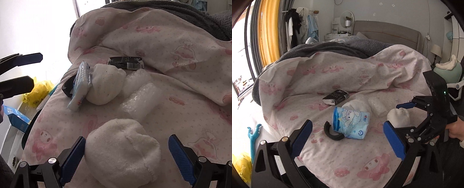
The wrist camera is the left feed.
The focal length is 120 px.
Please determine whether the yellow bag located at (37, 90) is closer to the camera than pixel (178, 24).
No.
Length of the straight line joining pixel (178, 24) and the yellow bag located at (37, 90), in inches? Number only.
43.0
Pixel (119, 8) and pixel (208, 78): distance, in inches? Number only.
12.1
